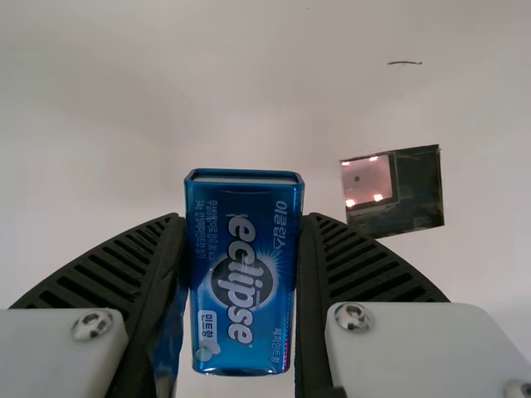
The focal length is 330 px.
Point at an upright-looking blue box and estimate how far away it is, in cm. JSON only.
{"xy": [244, 213], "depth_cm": 10.8}
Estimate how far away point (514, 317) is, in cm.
24.8
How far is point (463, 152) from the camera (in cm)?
22.1
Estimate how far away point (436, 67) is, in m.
0.209
